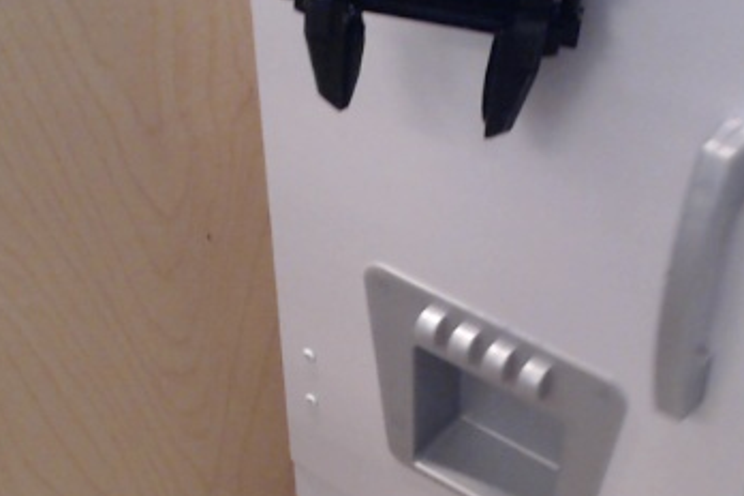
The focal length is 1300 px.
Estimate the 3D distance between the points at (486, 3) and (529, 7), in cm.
1.5
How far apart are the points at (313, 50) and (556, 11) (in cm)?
8.2
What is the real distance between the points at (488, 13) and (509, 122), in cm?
4.1
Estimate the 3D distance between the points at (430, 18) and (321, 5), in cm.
3.7
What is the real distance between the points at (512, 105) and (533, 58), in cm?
2.2
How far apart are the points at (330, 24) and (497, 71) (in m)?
0.06
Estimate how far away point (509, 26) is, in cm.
42.1
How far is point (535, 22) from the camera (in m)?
0.42
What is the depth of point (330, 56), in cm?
44.1
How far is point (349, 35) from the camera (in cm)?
44.5
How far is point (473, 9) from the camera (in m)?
0.43
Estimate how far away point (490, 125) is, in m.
0.45
